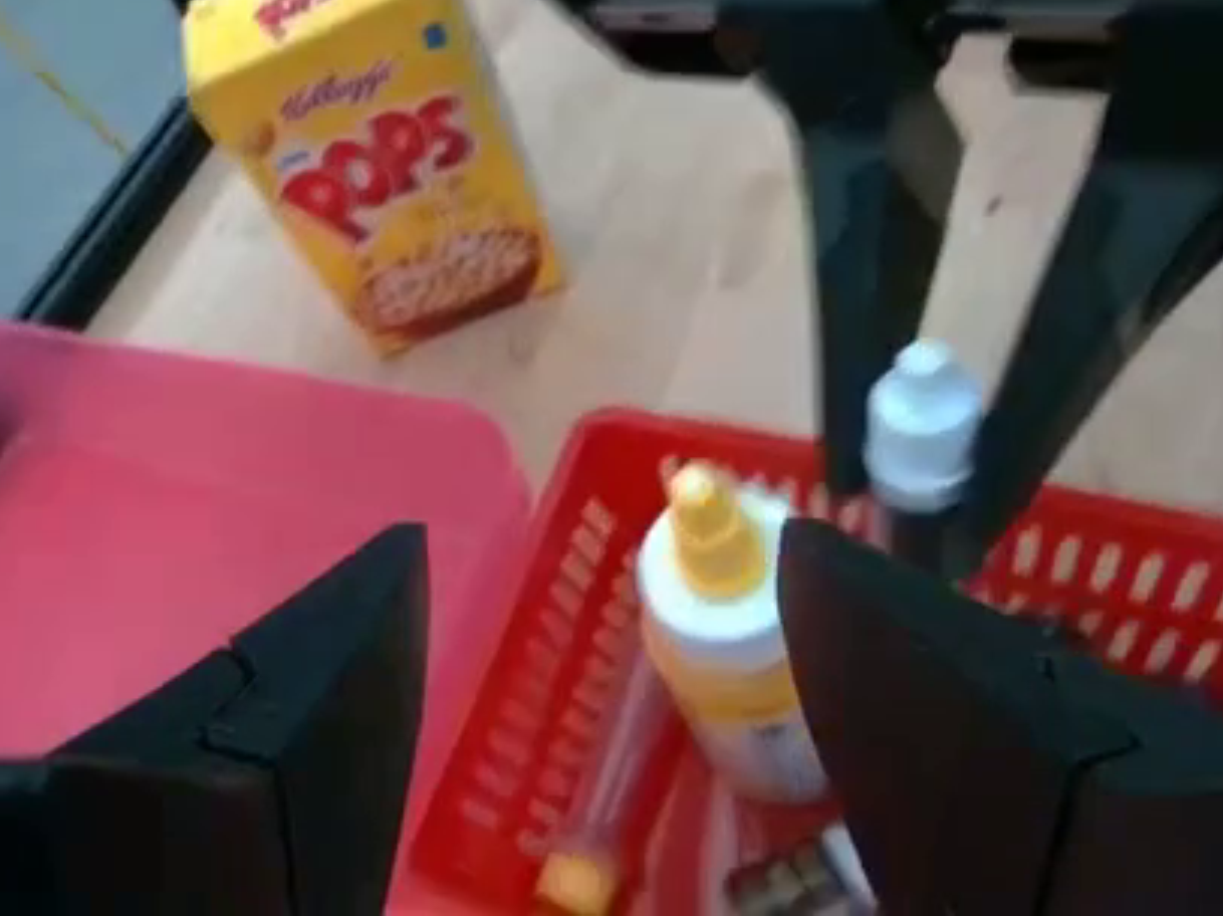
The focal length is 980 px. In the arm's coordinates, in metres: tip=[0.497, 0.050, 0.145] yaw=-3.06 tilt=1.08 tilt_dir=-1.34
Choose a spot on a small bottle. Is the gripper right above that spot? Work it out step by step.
Small bottle: at (703, 567)
Spot straight below the gripper: (738, 868)
Gap right in the image ≈ 0.009 m, ignoring height (the point only appears left of the landing spot because of the viewpoint)
Gap up in the image ≈ 0.017 m
Image right, in the arm's axes = (cos(yaw), sin(yaw)) = (cos(-3.06), sin(-3.06)) = (-0.997, -0.082)
Image up, in the arm's axes = (-sin(yaw), cos(yaw)) = (0.082, -0.997)
Move = gap right × image right + gap up × image up = 0.009 × (-0.997, -0.082) + 0.017 × (0.082, -0.997) = (-0.008, -0.018) m
New position = tip + move = (0.497, 0.050) + (-0.008, -0.018) = (0.489, 0.032) m
Distance to move = √((-0.008)² + (-0.018)²) = 0.01970 m
Lined up (within 0.02 m)? 0.01970 < 0.02, so yes
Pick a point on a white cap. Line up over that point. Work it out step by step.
White cap: at (926, 399)
Spot straight below the gripper: (738, 868)
Gap right in the image ≈ 0.043 m
Gap up in the image ≈ 0.029 m
Image right, in the arm's axes = (cos(yaw), sin(yaw)) = (cos(-3.06), sin(-3.06)) = (-0.997, -0.082)
Image up, in the arm's axes = (-sin(yaw), cos(yaw)) = (0.082, -0.997)
Move = gap right × image right + gap up × image up = 0.043 × (-0.997, -0.082) + 0.029 × (0.082, -0.997) = (-0.040, -0.032) m
New position = tip + move = (0.497, 0.050) + (-0.040, -0.032) = (0.457, 0.018) m
Distance to move = √((-0.040)² + (-0.032)²) = 0.051 m
Lined up to begin with (within 0.02 m)? 0.051 ≥ 0.02, so no
